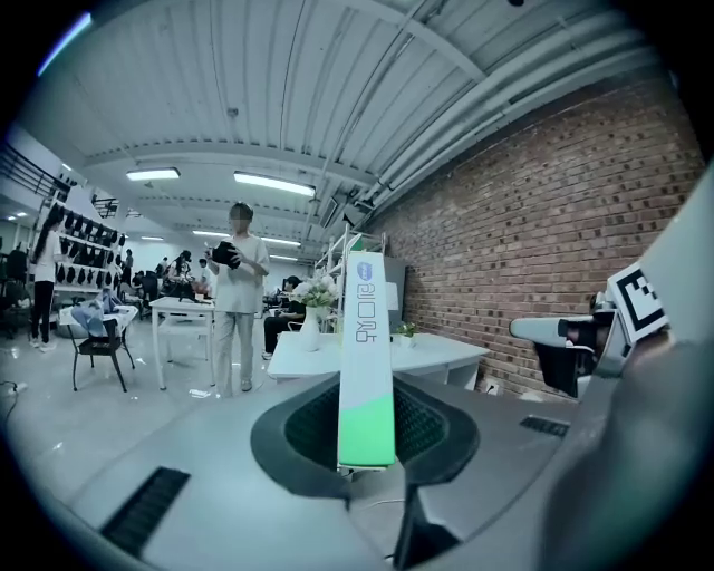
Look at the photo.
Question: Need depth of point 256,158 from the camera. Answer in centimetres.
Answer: It's roughly 167.6 centimetres from the lens.

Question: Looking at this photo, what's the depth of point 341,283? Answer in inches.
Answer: Somewhere near 84.7 inches.

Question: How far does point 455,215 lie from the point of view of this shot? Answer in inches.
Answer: 53.4 inches, roughly.

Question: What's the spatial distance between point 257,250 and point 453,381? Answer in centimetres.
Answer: It's about 185.7 centimetres.

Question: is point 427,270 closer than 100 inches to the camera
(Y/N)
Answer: Y.

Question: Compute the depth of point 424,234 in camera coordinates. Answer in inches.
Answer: About 68.1 inches.

